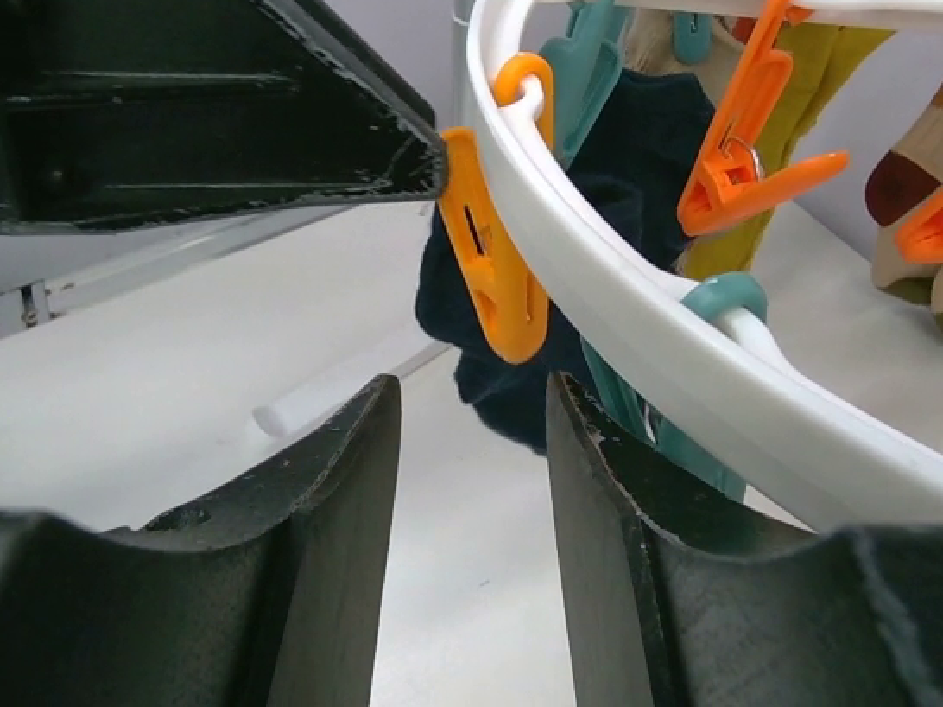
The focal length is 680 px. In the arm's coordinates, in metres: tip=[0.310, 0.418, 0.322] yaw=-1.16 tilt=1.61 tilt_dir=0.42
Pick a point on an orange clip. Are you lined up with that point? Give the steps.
Orange clip: pixel (494, 267)
Spot straight below the gripper: (462, 702)
Offset right in the picture ≈ 0.004 m
Offset up in the picture ≈ 0.023 m
Picture right, in the arm's axes = (cos(yaw), sin(yaw)) = (cos(-1.16), sin(-1.16)) = (0.399, -0.917)
Picture up, in the arm's axes = (-sin(yaw), cos(yaw)) = (0.917, 0.399)
Move = offset right * picture right + offset up * picture up = 0.004 * (0.399, -0.917) + 0.023 * (0.917, 0.399) = (0.023, 0.006) m
New position = tip + move = (0.310, 0.418) + (0.023, 0.006) = (0.333, 0.424) m
Distance to move = sqrt(0.023^2 + 0.006^2) = 0.024 m
Lined up (within 0.02 m)? 0.024 >= 0.02, so no
